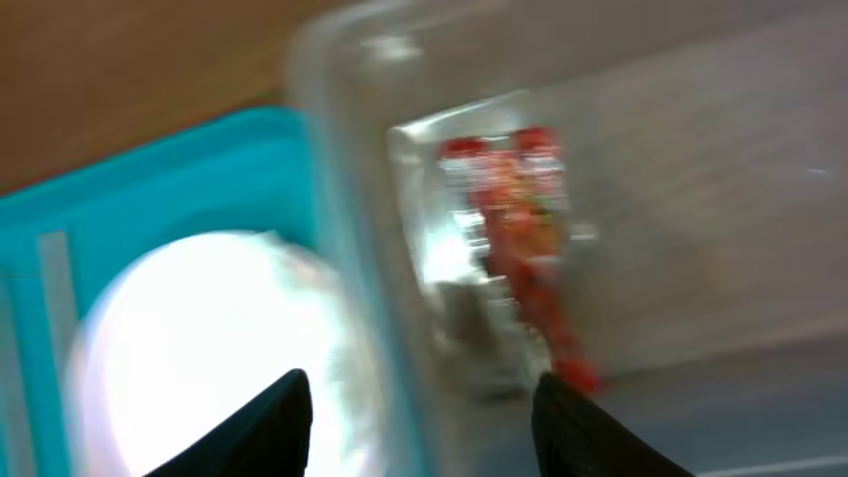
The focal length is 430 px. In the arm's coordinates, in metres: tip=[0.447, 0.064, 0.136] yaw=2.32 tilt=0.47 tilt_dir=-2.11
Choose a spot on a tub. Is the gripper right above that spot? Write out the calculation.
Tub: pixel (742, 158)
Going straight down, the gripper lands at: (456, 307)
Offset right in the picture ≈ 0.140 m
Offset up in the picture ≈ 0.077 m
Picture right, in the arm's axes = (cos(yaw), sin(yaw)) = (cos(2.32), sin(2.32)) = (-0.681, 0.732)
Picture up, in the arm's axes = (-sin(yaw), cos(yaw)) = (-0.732, -0.681)
Move = offset right · picture right + offset up · picture up = 0.140 · (-0.681, 0.732) + 0.077 · (-0.732, -0.681) = (-0.152, 0.050) m
Target = tip + move = (0.447, 0.064) + (-0.152, 0.050) = (0.295, 0.114) m
Length of the move = √((-0.152)² + 0.050²) = 0.160 m
Lined up (within 0.02 m)? 0.160 ≥ 0.02, so no
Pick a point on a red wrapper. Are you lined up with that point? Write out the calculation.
Red wrapper: pixel (522, 227)
Going straight down, the gripper lands at: (456, 307)
Offset right in the picture ≈ 0.032 m
Offset up in the picture ≈ 0.041 m
Picture right, in the arm's axes = (cos(yaw), sin(yaw)) = (cos(2.32), sin(2.32)) = (-0.681, 0.732)
Picture up, in the arm's axes = (-sin(yaw), cos(yaw)) = (-0.732, -0.681)
Move = offset right · picture right + offset up · picture up = 0.032 · (-0.681, 0.732) + 0.041 · (-0.732, -0.681) = (-0.052, -0.004) m
Target = tip + move = (0.447, 0.064) + (-0.052, -0.004) = (0.395, 0.060) m
Length of the move = √((-0.052)² + (-0.004)²) = 0.052 m
Lined up (within 0.02 m)? 0.052 ≥ 0.02, so no
